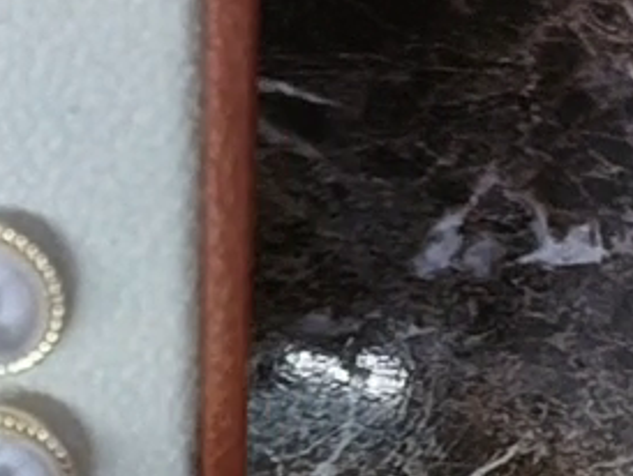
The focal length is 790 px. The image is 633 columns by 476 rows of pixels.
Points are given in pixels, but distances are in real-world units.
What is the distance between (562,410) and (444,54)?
0.277 ft

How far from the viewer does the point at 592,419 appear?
177mm

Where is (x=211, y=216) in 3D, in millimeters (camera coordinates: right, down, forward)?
(-7, -1, 51)

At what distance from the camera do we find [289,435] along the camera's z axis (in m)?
0.177

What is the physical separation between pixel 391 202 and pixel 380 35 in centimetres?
3.4

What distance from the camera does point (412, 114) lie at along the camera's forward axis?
0.162 m

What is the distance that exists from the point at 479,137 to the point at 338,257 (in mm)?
39

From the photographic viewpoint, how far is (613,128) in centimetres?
16.3

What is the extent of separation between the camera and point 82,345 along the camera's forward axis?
52 mm

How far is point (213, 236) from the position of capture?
0.167 feet

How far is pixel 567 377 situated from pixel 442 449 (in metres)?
0.033

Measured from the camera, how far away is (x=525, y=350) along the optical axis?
0.568ft

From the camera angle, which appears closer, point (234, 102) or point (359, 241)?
point (234, 102)

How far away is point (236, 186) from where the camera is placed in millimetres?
51

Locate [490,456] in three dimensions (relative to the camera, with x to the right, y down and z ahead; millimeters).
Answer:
(42, 50, 178)

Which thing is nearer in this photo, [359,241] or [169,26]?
[169,26]

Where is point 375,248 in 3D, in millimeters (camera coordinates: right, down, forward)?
(12, 2, 168)

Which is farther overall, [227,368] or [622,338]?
[622,338]

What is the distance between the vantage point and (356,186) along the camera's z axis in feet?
0.542

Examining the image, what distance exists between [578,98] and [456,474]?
89 mm

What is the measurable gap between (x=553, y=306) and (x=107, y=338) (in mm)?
136
